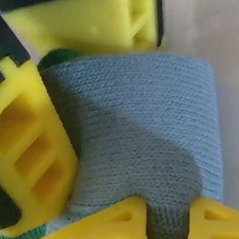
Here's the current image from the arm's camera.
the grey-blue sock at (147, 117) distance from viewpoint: 9.2 centimeters.
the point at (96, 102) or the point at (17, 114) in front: The point at (17, 114).
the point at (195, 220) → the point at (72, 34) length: 6.7 centimeters.
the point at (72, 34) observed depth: 10.9 centimeters.
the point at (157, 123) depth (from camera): 9.1 centimeters.
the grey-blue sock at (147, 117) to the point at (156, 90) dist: 0.8 centimeters.
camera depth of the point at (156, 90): 9.4 centimeters.
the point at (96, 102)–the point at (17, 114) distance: 2.6 centimeters.
